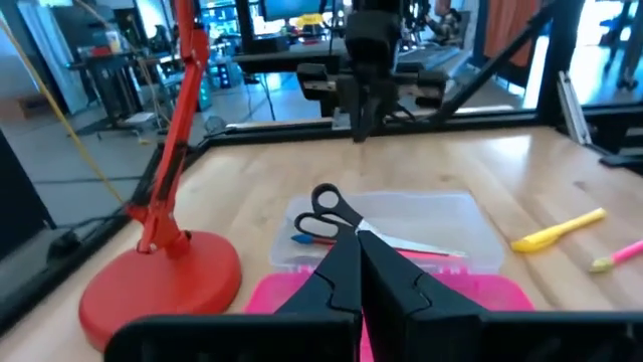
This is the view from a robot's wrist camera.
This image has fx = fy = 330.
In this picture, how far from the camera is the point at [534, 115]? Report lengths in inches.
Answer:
I'd say 26.1in.
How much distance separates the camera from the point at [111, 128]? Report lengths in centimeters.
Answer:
It's about 398.6cm away.
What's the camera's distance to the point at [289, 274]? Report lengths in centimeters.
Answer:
Depth: 31.0cm.
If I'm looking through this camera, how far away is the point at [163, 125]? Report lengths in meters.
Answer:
It's roughly 3.781m from the lens.
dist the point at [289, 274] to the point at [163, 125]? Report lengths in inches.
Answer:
roughly 157.8in
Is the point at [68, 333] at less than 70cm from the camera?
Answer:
yes
